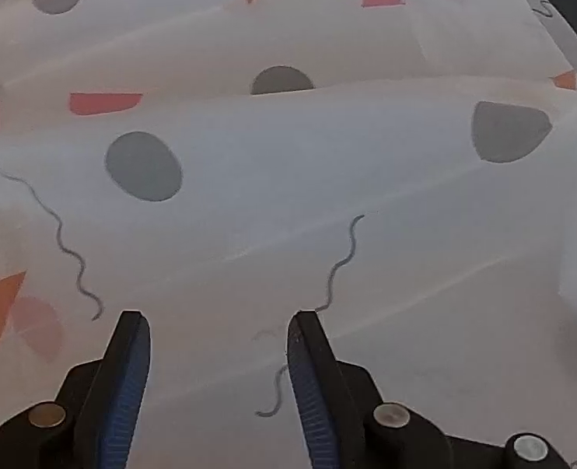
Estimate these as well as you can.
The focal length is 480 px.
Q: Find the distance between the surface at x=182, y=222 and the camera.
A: The distance from the camera to the surface at x=182, y=222 is 0.184 m.
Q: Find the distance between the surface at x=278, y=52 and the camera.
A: The distance from the camera to the surface at x=278, y=52 is 0.225 m.
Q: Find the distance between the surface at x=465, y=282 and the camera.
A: The distance from the camera to the surface at x=465, y=282 is 0.182 m.
